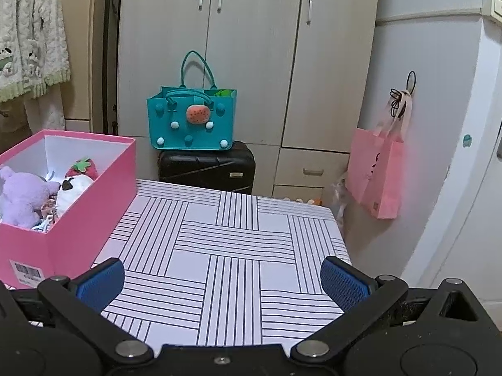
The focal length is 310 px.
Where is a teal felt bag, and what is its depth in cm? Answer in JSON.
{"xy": [191, 120], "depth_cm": 97.9}
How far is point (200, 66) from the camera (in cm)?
109.8
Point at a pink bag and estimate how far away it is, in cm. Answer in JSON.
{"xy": [376, 173], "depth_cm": 93.1}
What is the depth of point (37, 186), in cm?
39.9
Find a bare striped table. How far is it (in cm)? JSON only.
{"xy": [226, 255], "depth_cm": 42.6}
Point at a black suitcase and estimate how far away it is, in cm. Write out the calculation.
Position in the image: (206, 167)
Edges: (158, 155), (255, 169)
Span in pixels = sqrt((255 - 158)^2 + (169 - 155)^2) = 98 px
True span: about 34.8 cm
Distance from the camera = focal length * true span / span in pixels = 310 * 34.8 / 98 = 110.1 cm
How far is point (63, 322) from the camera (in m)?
0.069
